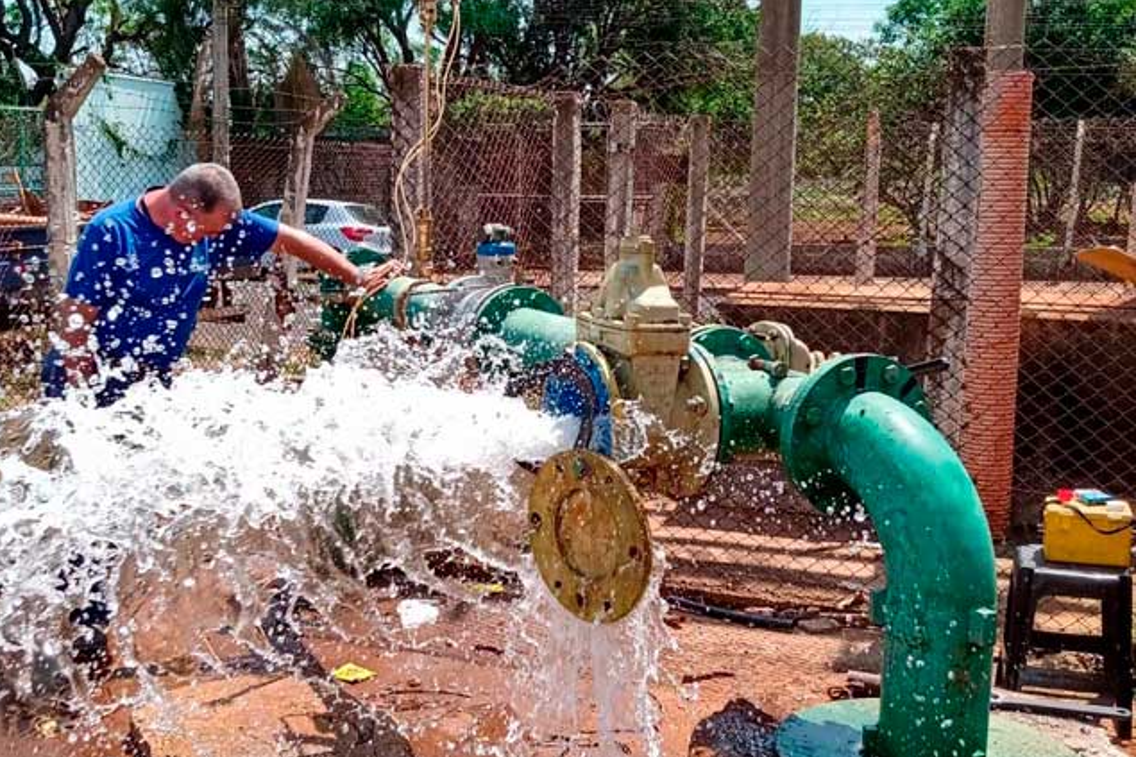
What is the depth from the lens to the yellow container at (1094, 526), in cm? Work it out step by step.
Edges: (1041, 530), (1132, 530)
True size across the line of sight ≈ 28.7 cm
Apparent size = 1132 - 1041 = 91 px
Focal length ≈ 1330 px
Distance = focal length × true size / apparent size = 1330 × 28.7 / 91 = 419.5 cm
